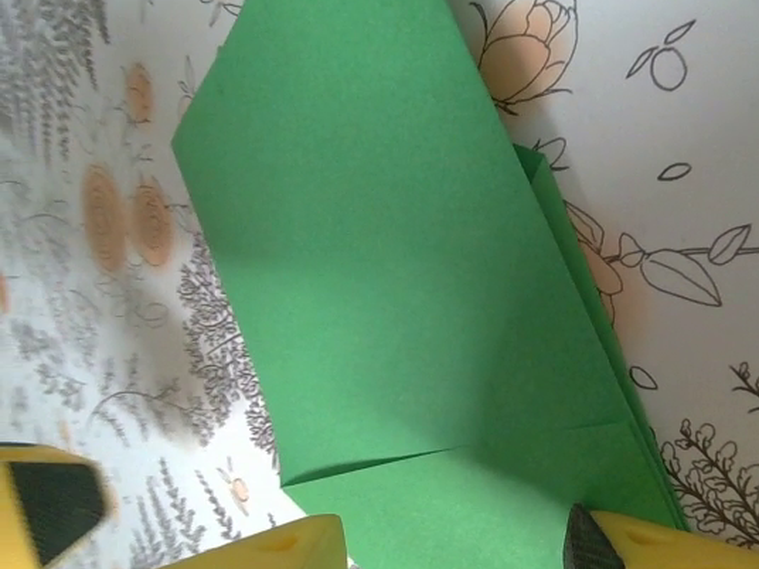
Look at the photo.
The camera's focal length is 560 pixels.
Can you confirm the paper at [383, 271] lies to the right of the end effector? Reply YES or NO.
NO

Measured only along the gripper's pointing direction, how far away from the fingertips is the paper at [383, 271]? A rough figure will do.
roughly 4 centimetres

What's the vertical misalignment between the gripper heading and the paper at [383, 271], seen in the wrist cam? A rough figure will do.
up 3 centimetres

